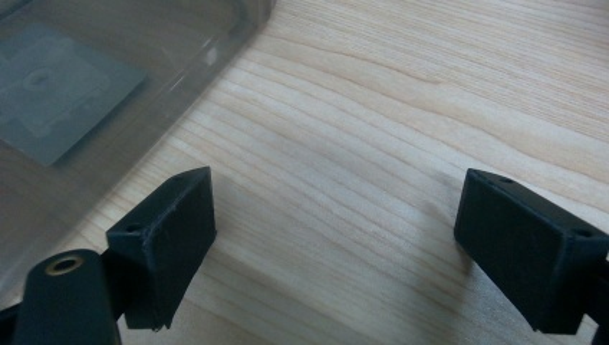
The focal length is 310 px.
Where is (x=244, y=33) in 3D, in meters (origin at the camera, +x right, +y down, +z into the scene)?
(-0.028, -0.065, 0.146)

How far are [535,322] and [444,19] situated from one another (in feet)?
0.451

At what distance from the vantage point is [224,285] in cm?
9.4

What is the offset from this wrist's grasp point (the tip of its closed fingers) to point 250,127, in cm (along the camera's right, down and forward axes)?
(-2.9, -2.4, 0.8)

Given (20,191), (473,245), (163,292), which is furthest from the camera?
(20,191)

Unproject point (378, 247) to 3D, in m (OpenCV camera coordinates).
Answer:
(0.024, 0.024, 0.099)

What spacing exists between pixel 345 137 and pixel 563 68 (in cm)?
10.4

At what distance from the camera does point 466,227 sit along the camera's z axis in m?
0.087

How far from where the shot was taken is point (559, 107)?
0.125 meters

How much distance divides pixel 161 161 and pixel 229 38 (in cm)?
6.8

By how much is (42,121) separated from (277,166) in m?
0.093

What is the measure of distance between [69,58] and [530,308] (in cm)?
18.5

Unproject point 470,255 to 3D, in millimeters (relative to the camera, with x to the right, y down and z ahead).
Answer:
(50, 25, 94)

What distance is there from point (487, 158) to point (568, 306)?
0.207 ft

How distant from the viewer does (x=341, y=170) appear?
11.2 cm

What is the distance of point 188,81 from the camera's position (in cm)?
13.2

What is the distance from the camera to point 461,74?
0.134m

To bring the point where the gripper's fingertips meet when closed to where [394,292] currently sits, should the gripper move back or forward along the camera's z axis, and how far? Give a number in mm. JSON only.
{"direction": "back", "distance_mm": 20}

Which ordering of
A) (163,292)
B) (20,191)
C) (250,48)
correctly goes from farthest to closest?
(250,48)
(20,191)
(163,292)

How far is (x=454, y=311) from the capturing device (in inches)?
3.55

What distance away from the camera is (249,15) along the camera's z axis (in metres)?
0.153

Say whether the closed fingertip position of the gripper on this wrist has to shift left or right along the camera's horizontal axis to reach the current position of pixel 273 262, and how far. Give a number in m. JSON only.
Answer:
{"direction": "left", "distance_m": 0.018}

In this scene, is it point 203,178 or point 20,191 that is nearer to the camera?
point 203,178

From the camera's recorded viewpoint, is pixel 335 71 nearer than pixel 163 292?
No

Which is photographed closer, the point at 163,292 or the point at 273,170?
the point at 163,292

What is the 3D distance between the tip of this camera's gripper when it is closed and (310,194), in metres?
0.008

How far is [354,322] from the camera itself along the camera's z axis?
89mm
